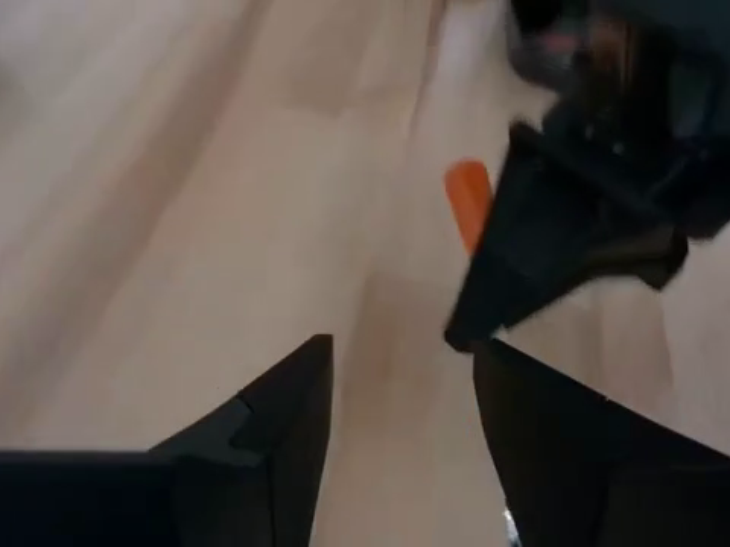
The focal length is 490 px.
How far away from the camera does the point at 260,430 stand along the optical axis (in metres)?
0.064

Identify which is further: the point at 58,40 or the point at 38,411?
the point at 58,40

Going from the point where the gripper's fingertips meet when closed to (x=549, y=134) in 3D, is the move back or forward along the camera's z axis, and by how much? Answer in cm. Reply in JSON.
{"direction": "forward", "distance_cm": 4.7}

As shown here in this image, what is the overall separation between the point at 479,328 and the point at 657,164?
76 mm

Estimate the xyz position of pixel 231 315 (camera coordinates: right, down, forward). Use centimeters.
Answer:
(-6.2, 1.9, 22.8)

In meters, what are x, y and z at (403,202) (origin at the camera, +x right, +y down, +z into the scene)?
(0.023, -0.042, 0.292)

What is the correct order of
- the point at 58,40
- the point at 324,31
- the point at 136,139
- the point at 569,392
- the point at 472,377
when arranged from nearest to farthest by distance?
the point at 569,392 < the point at 472,377 < the point at 136,139 < the point at 58,40 < the point at 324,31

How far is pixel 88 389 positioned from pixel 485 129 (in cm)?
29.0

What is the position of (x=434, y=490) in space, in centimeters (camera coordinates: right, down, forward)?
(3.0, 9.4, 21.1)

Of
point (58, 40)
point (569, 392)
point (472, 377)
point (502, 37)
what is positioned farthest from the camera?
point (502, 37)

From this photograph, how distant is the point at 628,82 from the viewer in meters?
0.133

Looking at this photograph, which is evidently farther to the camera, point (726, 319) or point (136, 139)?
point (726, 319)

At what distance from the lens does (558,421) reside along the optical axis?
0.229 ft

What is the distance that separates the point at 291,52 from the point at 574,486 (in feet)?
1.100

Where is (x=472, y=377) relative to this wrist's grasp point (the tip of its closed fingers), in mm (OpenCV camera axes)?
(43, 32, 135)

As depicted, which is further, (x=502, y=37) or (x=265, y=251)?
(x=502, y=37)

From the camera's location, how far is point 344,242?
0.874 feet

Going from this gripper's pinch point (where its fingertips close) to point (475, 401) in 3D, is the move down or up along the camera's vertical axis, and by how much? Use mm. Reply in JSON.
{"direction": "down", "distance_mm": 42}

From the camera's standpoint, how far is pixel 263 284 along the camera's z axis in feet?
0.790

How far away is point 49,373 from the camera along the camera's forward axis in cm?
19.5

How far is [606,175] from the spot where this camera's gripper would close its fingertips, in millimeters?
89

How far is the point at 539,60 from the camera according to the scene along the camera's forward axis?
382 mm

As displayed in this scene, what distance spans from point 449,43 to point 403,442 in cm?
31.8

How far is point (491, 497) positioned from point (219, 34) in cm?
32.2

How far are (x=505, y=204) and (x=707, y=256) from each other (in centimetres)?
25.8

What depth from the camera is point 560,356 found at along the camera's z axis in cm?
26.5

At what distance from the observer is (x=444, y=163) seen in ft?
1.047
